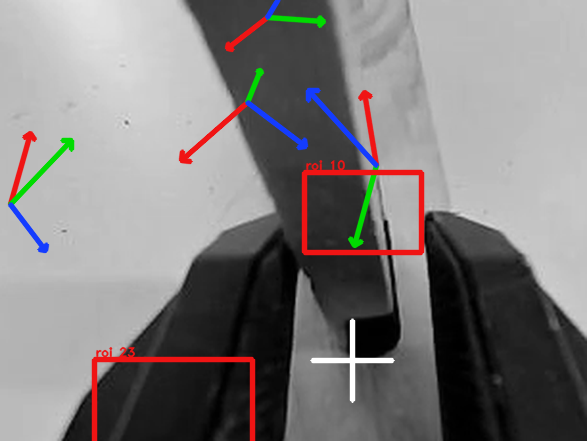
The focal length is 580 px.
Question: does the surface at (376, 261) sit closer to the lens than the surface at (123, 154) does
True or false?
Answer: true

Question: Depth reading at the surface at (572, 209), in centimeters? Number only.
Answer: 12.5

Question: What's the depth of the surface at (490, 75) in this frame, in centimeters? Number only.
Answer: 16.3

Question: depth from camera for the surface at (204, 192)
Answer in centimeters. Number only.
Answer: 15.7

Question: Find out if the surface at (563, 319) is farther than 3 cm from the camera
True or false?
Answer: true

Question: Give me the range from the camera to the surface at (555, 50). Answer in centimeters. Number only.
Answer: 16.5

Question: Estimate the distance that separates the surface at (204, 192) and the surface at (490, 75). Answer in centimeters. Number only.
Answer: 8.9

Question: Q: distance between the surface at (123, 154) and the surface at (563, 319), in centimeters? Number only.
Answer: 14.0

